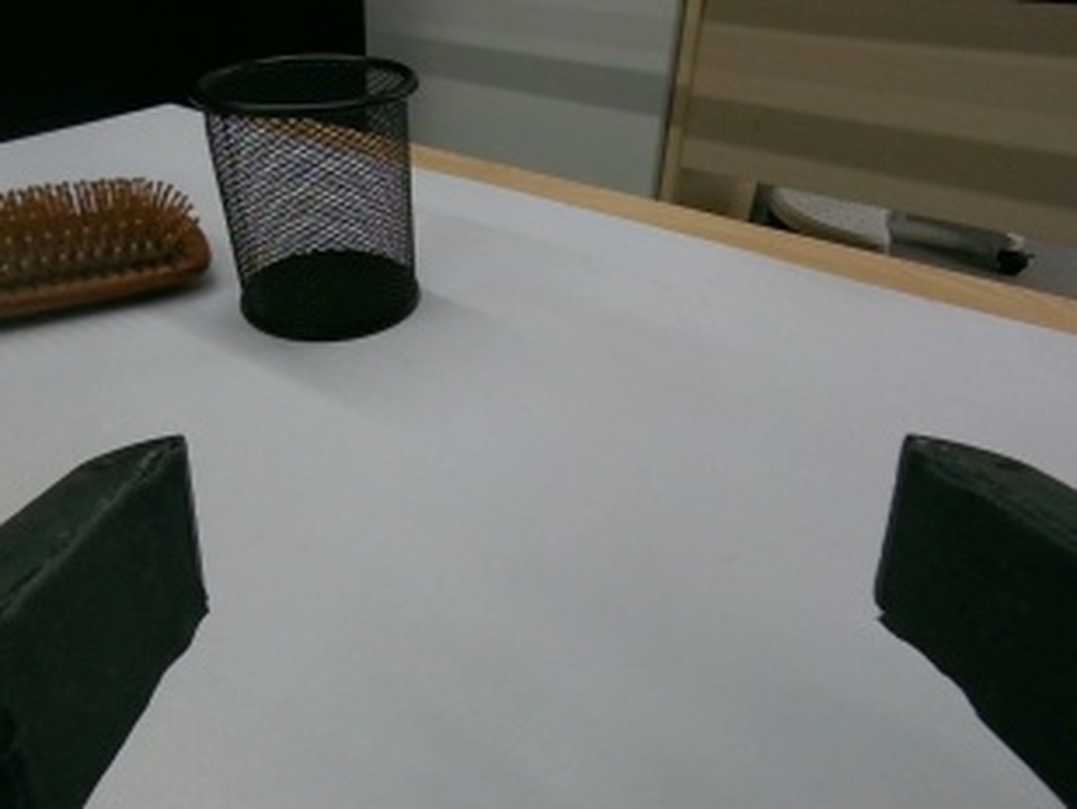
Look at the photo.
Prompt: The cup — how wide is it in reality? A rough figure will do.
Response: 75 millimetres.

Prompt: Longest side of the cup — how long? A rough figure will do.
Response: 124 millimetres.

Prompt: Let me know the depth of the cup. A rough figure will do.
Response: 292 millimetres.

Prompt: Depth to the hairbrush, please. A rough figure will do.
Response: 342 millimetres.

